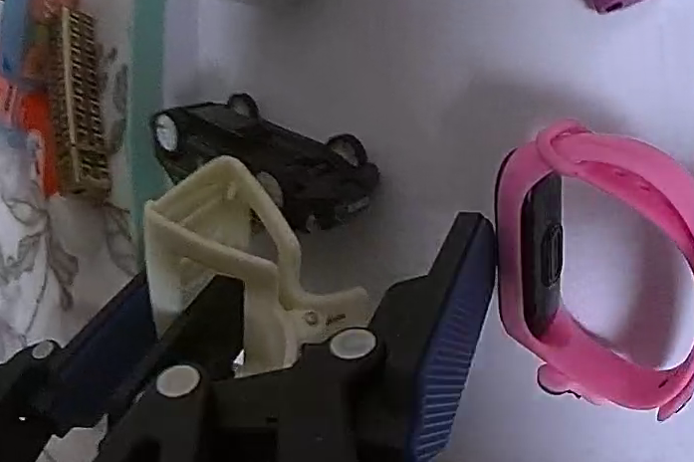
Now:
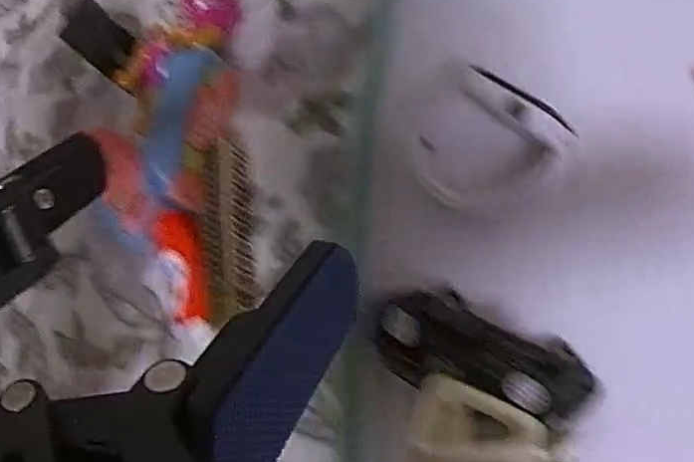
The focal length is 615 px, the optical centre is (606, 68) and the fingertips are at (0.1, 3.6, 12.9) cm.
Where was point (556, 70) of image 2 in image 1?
out of view
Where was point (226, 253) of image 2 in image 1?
[71, 116]
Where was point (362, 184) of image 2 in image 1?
[158, 3]
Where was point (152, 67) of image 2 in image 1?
out of view
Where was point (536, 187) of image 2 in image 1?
out of view
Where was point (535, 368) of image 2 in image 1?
[306, 166]
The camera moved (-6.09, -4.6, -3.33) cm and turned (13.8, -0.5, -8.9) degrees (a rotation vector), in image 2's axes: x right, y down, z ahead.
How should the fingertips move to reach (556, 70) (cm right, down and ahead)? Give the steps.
Same point in image 1: out of view, so can't triangulate
Depth ≈ 23.5 cm
Right of the camera = (x − centre x) × depth / focal length = (556 − 606) × 23.5 / 615 = -1.9 cm
Down from the camera = (y − centre y) × depth / focal length = (70 − 68) × 23.5 / 615 = 0.1 cm
From the fingertips = (right, down, depth) − fingertips = (-1.9, 0.1, 23.5) − (0.1, 3.6, 12.9) = (-2.0, -3.5, 10.6) cm
Between the fingers? no
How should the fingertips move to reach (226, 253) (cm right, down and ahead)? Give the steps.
Same point in image 1: (71, 116)
Lens distortion: too large to triangulate
Depth ≈ 19.6 cm
Right of the camera ≈ -14.6 cm
Down from the camera ≈ 7.2 cm
From the fingertips = (right, down, depth) − fingertips = (-14.6, 7.2, 19.6) − (0.1, 3.6, 12.9) = (-14.7, 3.6, 6.7) cm
Between the fingers? no
